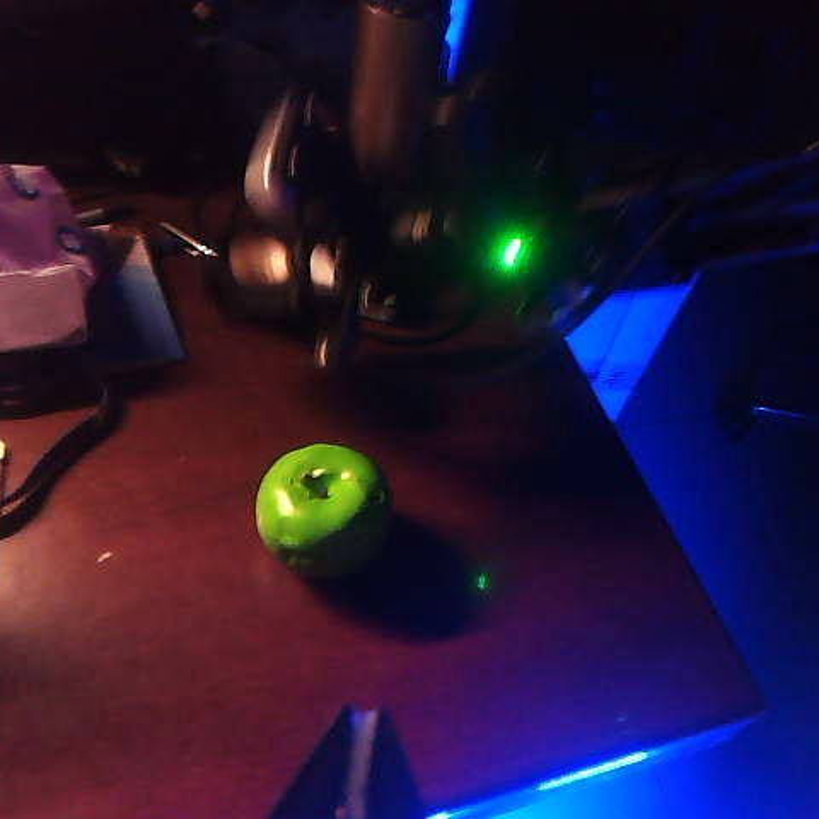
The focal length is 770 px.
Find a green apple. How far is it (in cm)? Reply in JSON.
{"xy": [323, 495], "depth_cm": 44.9}
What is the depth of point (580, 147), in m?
0.428
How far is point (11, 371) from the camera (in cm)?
52.9
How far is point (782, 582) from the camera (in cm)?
161.3
